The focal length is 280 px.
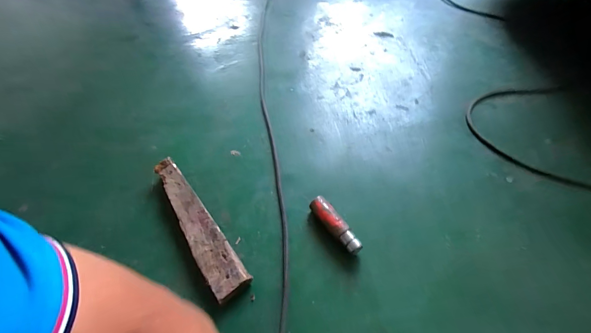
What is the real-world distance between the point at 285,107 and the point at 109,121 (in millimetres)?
583

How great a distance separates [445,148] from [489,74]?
41.5 cm

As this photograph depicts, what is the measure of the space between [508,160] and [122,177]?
103.0 centimetres

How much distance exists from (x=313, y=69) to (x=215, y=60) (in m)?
0.389

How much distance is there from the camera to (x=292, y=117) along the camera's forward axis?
33.94 inches

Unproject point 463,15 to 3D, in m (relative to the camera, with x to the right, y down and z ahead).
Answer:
(0.760, -0.681, 1.319)

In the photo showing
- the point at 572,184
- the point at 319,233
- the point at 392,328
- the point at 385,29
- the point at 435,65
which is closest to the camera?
the point at 392,328

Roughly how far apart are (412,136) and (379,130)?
0.299 feet

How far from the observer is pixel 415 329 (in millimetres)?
525

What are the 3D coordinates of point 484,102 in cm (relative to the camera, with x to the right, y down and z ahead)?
(57.7, -19.7, 89.3)

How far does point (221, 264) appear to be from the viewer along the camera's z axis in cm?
56.1

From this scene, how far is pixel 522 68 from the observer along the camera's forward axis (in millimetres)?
1070

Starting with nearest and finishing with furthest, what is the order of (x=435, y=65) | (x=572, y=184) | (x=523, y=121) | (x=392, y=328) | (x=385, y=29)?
(x=392, y=328) < (x=572, y=184) < (x=523, y=121) < (x=435, y=65) < (x=385, y=29)

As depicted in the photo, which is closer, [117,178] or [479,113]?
[117,178]

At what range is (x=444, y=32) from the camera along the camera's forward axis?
1188mm

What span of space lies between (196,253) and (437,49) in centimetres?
108.5

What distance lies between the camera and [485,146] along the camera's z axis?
792 millimetres

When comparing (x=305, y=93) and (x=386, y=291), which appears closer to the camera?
(x=386, y=291)

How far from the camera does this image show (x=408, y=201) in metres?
0.679

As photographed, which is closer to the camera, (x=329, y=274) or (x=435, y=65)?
(x=329, y=274)

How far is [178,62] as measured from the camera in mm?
1085

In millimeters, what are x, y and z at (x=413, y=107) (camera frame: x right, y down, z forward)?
(361, -182, 889)

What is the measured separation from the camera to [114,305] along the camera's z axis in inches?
7.12
